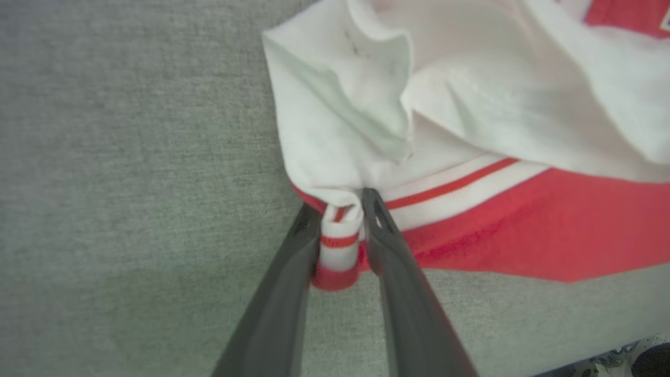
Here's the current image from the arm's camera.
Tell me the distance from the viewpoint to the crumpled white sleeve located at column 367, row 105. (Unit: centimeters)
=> 8.1
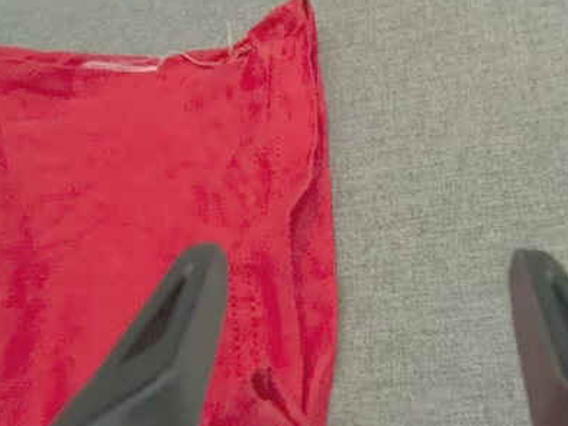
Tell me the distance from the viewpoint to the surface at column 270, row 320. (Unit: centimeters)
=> 18.8
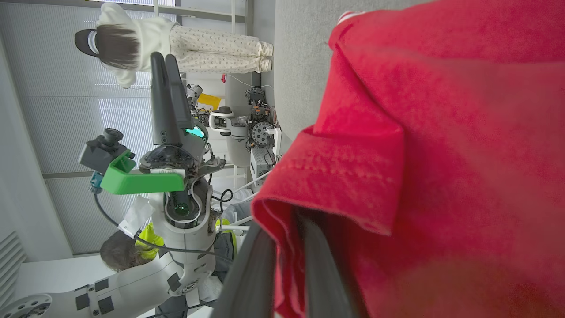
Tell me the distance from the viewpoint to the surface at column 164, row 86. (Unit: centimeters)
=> 20.1
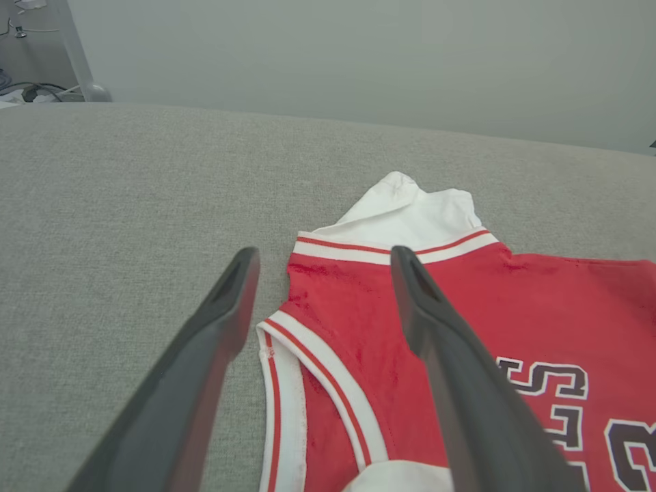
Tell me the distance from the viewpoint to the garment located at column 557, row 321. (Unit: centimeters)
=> 25.4
